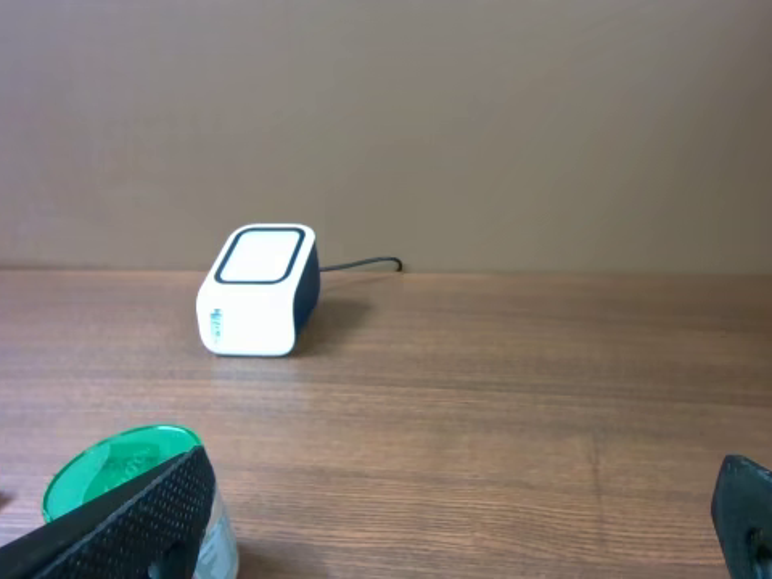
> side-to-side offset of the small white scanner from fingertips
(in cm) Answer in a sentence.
That's 18.4 centimeters to the left.
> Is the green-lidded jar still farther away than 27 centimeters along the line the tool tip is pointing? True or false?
false
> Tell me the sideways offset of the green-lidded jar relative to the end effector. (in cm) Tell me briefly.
Estimate: 16.0 centimeters to the left.
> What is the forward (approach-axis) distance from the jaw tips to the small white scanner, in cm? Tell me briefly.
Around 35.7 centimeters to go.
